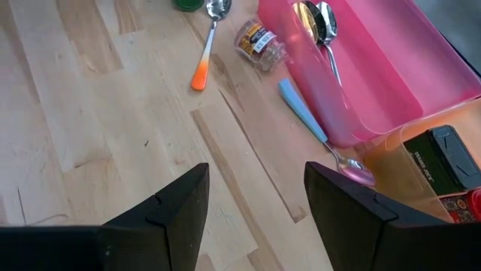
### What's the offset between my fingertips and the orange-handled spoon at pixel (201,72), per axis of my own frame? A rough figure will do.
left: 6 cm, then up: 2 cm, then forward: 20 cm

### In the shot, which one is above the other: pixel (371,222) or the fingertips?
the fingertips

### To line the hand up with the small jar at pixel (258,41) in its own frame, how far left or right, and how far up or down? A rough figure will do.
right: 1 cm, then up: 6 cm

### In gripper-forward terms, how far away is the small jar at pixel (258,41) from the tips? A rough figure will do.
20 cm

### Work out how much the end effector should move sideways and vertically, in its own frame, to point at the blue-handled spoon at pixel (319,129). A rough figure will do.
right: 8 cm, then down: 4 cm

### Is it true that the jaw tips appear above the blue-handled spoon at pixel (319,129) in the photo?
no

